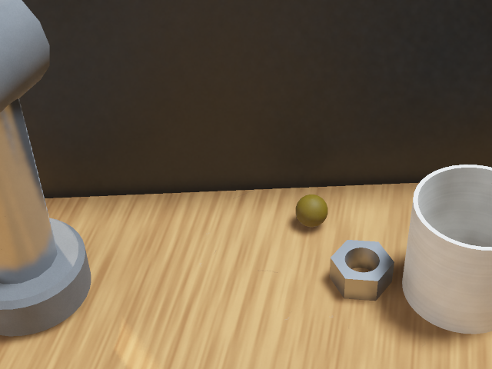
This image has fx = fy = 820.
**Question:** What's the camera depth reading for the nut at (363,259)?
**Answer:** 589 millimeters

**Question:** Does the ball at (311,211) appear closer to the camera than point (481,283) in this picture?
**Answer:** No

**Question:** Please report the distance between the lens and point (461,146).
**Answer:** 642 millimeters

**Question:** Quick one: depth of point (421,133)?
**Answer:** 633 millimeters

